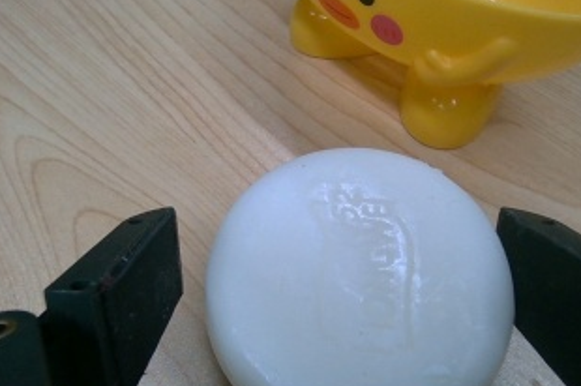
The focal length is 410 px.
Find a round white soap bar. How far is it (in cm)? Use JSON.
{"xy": [360, 302], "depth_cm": 7.7}
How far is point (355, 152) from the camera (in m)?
0.095
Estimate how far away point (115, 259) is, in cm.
7.1
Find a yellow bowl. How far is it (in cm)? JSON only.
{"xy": [475, 40], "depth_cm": 9.8}
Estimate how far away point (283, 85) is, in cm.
15.5
